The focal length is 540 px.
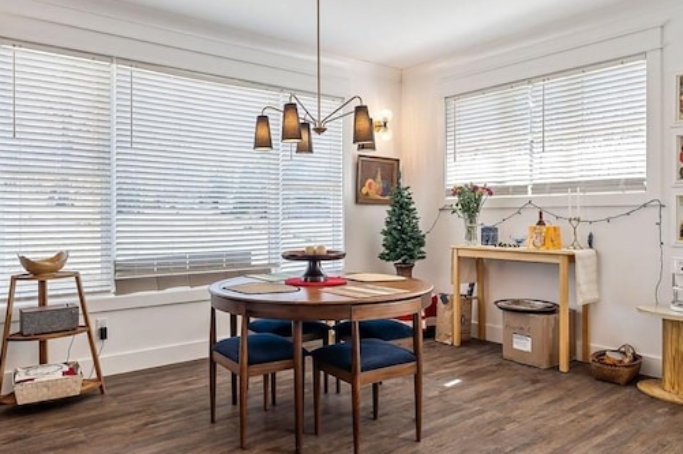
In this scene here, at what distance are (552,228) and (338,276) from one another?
195 centimetres

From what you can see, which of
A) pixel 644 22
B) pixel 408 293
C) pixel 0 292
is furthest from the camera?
pixel 644 22

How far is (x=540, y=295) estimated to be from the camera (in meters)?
4.60

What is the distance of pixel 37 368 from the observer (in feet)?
10.4

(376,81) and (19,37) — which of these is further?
(376,81)

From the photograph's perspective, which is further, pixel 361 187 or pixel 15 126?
pixel 361 187

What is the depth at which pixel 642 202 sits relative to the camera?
13.1 feet

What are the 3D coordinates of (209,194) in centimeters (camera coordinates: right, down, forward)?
(-106, -26, 428)

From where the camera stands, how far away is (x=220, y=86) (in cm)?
432

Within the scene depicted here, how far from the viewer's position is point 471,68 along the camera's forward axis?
5.08 meters

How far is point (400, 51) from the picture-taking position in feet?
16.5

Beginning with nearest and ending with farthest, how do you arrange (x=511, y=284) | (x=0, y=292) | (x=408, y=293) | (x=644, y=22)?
(x=408, y=293)
(x=0, y=292)
(x=644, y=22)
(x=511, y=284)

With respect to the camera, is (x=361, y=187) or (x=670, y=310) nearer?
(x=670, y=310)

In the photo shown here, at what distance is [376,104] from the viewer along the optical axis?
18.0 feet

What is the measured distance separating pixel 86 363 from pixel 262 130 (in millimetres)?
2099

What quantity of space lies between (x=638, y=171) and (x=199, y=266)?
131 inches

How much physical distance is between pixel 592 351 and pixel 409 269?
62.8 inches

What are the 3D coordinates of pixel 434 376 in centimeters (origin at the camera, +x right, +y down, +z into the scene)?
(65, 105, 387)

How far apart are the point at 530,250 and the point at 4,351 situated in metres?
3.70

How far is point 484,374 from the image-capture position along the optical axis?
3.98 meters

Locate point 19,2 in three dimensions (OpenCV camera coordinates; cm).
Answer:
(-207, -145, 335)

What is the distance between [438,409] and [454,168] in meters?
2.67

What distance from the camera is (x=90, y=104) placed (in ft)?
12.1
